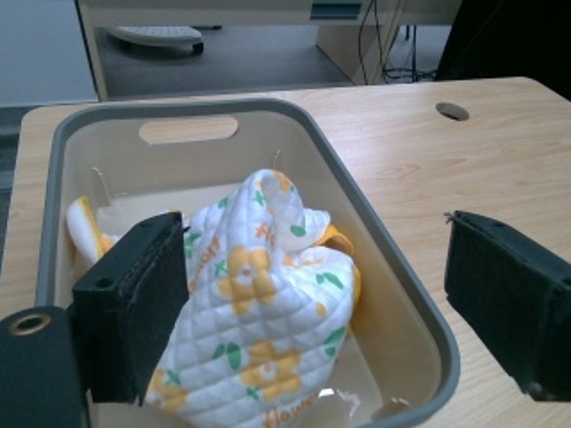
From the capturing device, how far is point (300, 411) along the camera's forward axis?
187 millimetres

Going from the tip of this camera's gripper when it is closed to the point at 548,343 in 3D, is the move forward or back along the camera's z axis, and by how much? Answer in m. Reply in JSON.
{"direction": "back", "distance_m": 0.044}

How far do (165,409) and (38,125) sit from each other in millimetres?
361

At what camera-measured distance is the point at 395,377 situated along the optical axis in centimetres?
23.8

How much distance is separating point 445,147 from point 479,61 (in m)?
1.023

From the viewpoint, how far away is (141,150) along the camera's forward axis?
325mm

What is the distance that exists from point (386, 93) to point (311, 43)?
64.87 inches

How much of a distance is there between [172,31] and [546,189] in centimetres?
167.3

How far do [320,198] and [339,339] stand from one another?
145 millimetres

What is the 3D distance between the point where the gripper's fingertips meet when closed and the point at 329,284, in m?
0.088

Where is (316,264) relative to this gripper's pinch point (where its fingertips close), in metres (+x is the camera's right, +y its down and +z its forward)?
(0.010, 0.021, 0.104)

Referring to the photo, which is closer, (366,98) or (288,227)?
(288,227)

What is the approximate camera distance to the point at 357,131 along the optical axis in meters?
0.488

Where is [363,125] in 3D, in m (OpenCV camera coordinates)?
(0.099, -0.113, 0.499)

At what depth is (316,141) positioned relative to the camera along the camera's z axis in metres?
0.312

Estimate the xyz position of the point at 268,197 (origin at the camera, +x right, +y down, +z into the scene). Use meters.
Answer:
(-0.010, -0.009, 0.216)

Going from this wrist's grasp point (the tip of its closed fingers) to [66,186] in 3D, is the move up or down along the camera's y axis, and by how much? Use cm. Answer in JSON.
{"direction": "up", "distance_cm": 2.6}

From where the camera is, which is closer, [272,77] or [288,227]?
[288,227]

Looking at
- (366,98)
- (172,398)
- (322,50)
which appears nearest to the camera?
(172,398)

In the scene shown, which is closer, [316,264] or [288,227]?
[316,264]

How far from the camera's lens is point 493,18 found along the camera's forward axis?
119.2cm

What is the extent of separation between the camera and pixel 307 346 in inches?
7.12

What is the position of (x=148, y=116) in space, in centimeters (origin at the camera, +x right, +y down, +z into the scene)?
(-10.9, -7.7, 30.5)

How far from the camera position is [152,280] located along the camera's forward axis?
77mm

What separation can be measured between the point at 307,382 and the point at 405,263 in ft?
0.294

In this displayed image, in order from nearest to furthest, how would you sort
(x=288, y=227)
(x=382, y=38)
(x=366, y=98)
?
(x=288, y=227), (x=366, y=98), (x=382, y=38)

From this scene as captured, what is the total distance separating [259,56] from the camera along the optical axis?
6.086ft
